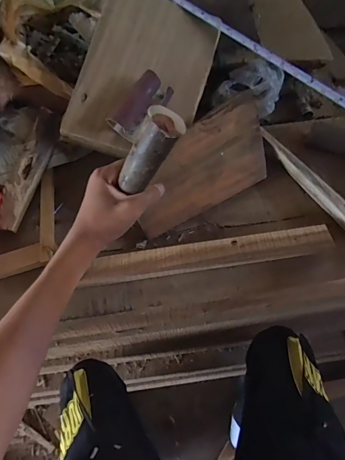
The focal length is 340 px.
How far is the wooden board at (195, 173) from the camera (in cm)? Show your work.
Endpoints: (139, 220), (264, 152)
Real span ≈ 21.5 cm
Apparent span = sqrt((264 - 139)^2 + (220 - 152)^2) = 142 px
Depth = focal length * real span / apparent span = 340 * 21.5 / 142 = 51.5 cm
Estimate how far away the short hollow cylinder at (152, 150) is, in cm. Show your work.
Endpoints: (173, 111), (127, 194)
Real span ≈ 8.7 cm
Apparent span = sqrt((173 - 127)^2 + (194 - 111)^2) = 95 px
Depth = focal length * real span / apparent span = 340 * 8.7 / 95 = 31.1 cm
